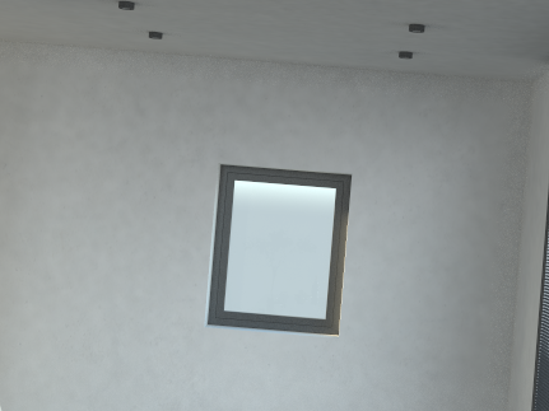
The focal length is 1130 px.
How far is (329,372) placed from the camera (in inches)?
296

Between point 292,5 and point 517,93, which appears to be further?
point 517,93

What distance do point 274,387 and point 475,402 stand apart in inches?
52.7

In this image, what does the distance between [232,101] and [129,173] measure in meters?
0.84

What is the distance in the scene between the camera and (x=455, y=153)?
7.49 m

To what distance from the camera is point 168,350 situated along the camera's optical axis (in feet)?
24.8

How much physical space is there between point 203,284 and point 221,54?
5.02ft

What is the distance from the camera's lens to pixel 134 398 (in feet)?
24.9

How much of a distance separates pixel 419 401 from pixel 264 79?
2.38 metres

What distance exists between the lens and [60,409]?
24.9 ft

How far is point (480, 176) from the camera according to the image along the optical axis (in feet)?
24.5

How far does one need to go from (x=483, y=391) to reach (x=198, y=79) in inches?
111

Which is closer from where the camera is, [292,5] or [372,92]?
[292,5]

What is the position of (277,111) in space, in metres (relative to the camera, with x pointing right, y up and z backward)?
(0.02, 0.63, -7.55)

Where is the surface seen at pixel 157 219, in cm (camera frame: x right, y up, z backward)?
(-78, -9, -759)

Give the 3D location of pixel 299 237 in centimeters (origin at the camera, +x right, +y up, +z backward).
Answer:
(18, -22, -775)

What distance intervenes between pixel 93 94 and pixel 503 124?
2.75m

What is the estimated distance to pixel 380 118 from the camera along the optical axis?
7.51 m

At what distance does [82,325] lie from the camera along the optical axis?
7.61 m

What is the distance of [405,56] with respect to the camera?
6.58m
